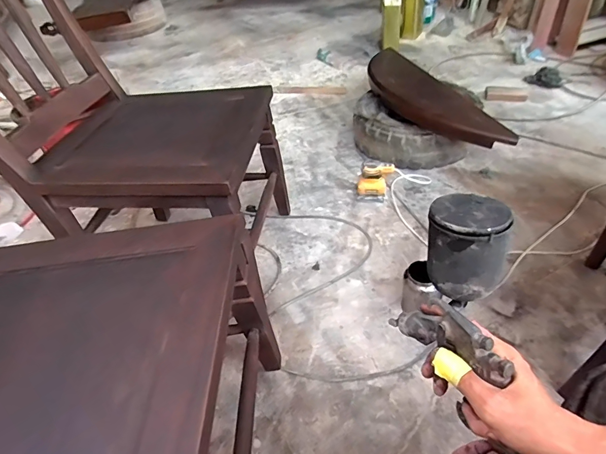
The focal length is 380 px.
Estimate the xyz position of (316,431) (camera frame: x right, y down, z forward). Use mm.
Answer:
(30, 440, 825)

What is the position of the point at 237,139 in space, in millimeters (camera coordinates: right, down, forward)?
(-145, -195, 870)

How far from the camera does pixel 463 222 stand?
348 millimetres

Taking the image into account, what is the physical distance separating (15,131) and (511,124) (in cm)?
186.2

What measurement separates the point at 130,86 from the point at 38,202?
176.1 centimetres

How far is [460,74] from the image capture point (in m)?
2.40

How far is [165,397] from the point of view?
0.44 metres

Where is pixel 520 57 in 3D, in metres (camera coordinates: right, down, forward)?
(1.384, -1.081, 2.355)

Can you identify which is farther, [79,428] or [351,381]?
[351,381]

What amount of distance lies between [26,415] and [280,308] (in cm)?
68.1

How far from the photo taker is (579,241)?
111.8 cm

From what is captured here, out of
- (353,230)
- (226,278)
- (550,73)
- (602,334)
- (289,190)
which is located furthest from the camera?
(550,73)

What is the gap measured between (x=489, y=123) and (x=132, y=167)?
118.2 cm

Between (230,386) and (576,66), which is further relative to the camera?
(576,66)

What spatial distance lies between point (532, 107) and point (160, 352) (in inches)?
81.95

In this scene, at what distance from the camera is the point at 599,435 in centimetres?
30.0

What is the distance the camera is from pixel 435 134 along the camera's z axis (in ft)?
4.80

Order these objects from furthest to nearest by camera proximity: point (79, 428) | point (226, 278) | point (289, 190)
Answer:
point (289, 190)
point (226, 278)
point (79, 428)

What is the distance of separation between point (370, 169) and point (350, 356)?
27.37 inches

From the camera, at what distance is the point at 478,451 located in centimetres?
37.9

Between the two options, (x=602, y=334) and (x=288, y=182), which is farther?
(x=288, y=182)

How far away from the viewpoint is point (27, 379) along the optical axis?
0.46 meters

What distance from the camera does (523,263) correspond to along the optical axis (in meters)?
1.09
